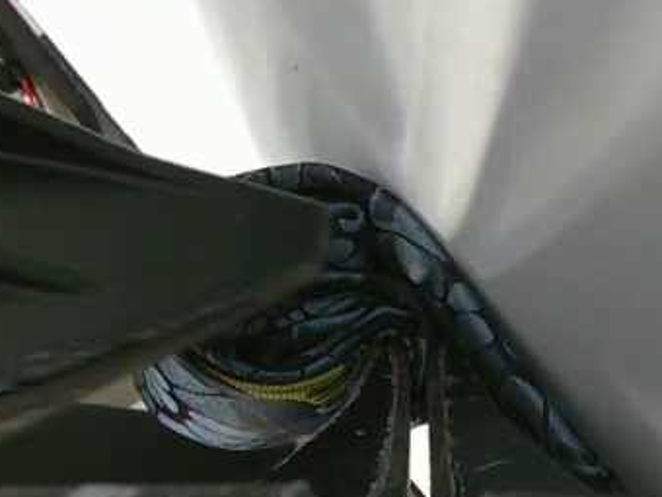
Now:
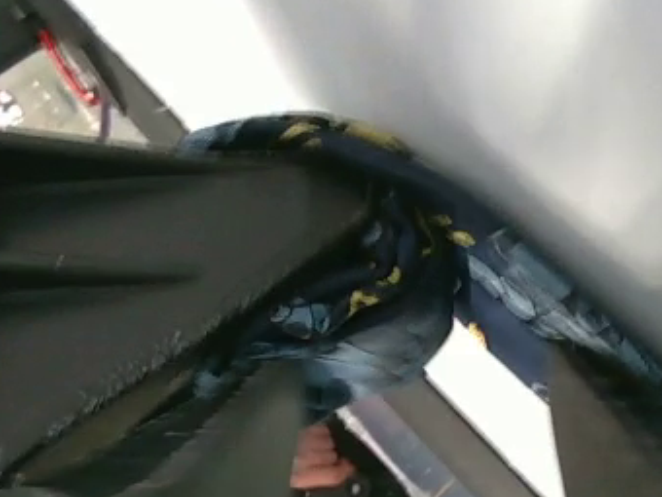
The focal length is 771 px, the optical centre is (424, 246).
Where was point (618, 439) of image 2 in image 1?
on the gripper
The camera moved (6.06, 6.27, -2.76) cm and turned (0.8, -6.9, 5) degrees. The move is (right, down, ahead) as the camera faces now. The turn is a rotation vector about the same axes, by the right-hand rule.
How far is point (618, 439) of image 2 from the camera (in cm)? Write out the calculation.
Match in image 1: it moves with the camera, so can't triangulate
Estimated depth ≈ 10.1 cm
